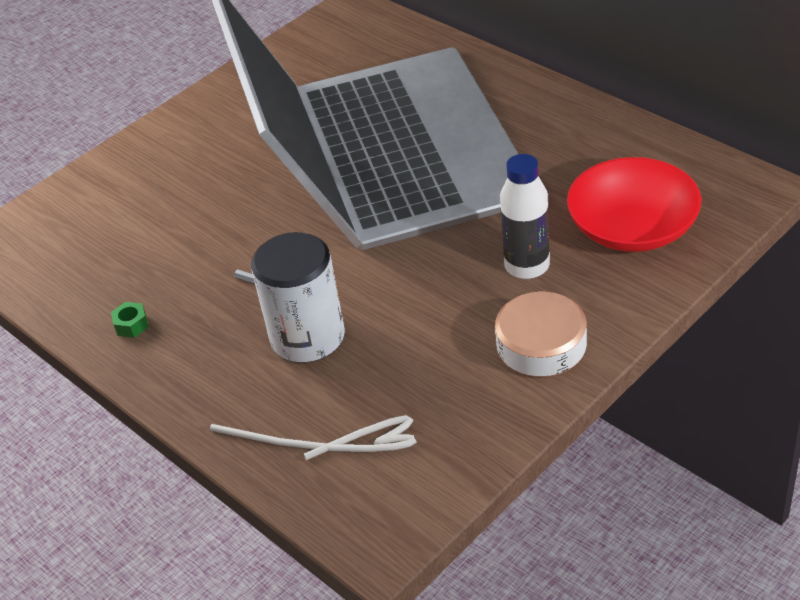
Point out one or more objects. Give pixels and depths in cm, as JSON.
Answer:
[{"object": "nut", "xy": [127, 314], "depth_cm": 132.0}, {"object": "bottle", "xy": [524, 219], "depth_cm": 125.2}]

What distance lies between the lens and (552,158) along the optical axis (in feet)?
4.71

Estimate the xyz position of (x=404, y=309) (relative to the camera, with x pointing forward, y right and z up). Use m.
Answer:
(1.295, 0.004, -0.009)

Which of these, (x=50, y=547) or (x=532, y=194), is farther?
(x=50, y=547)

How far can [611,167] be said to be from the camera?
136.8 cm

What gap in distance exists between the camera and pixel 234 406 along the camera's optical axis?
1227mm

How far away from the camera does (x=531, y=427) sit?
1.17 meters

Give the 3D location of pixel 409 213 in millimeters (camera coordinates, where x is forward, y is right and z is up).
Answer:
(1377, 10, 91)

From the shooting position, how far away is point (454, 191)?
1.39 m

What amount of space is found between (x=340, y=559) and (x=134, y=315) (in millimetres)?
377

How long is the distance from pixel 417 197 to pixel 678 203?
274mm

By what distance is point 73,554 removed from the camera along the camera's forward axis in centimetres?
191.5

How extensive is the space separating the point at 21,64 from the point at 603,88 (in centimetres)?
171.1

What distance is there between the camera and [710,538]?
71.71 inches

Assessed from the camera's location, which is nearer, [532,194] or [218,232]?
[532,194]

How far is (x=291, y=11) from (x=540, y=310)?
183.8 centimetres

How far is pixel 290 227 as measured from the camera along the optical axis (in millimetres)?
1400

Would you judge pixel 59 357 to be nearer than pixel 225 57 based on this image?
Yes
